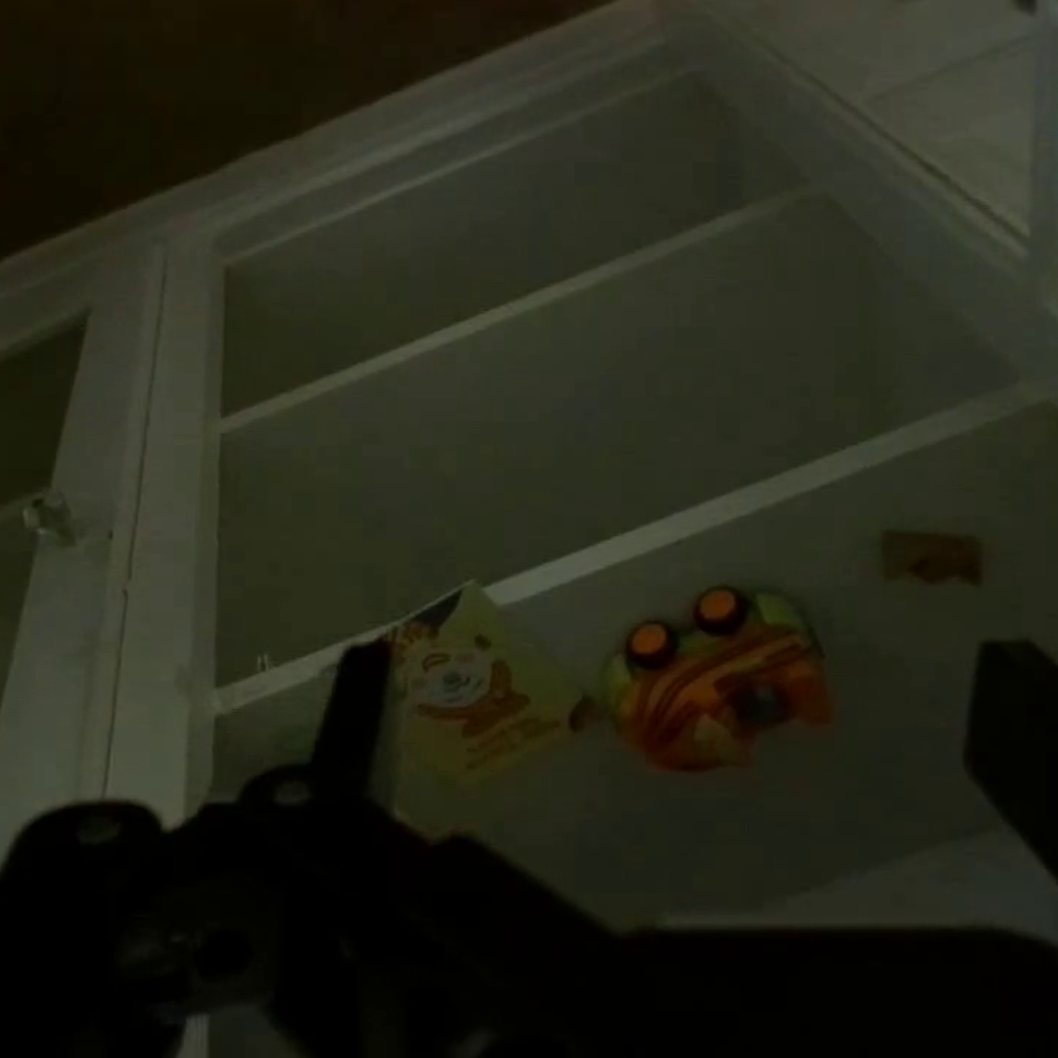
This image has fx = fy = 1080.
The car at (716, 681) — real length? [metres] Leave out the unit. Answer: 0.120
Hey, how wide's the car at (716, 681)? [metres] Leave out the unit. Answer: 0.078
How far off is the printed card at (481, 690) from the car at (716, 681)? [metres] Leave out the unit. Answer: 0.133
